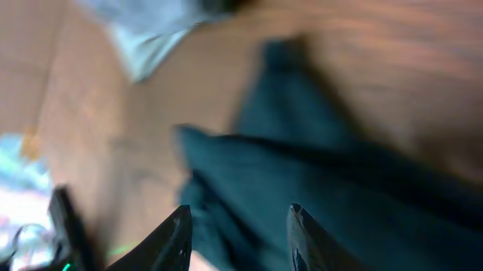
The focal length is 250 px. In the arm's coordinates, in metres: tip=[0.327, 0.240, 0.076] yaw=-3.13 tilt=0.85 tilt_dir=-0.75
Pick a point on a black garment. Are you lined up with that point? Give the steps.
Black garment: at (395, 210)
Going straight down, the gripper lands at: (324, 199)
Offset right in the picture ≈ 0.043 m
Offset up in the picture ≈ 0.001 m
Picture right, in the arm's axes = (cos(yaw), sin(yaw)) = (cos(-3.13), sin(-3.13)) = (-1.000, -0.012)
Picture up, in the arm's axes = (-sin(yaw), cos(yaw)) = (0.012, -1.000)
Move = offset right × picture right + offset up × picture up = 0.043 × (-1.000, -0.012) + 0.001 × (0.012, -1.000) = (-0.043, -0.002) m
New position = tip + move = (0.327, 0.240) + (-0.043, -0.002) = (0.284, 0.238) m
Length of the move = √((-0.043)² + (-0.002)²) = 0.043 m
Lined up (within 0.02 m)? 0.043 ≥ 0.02, so no
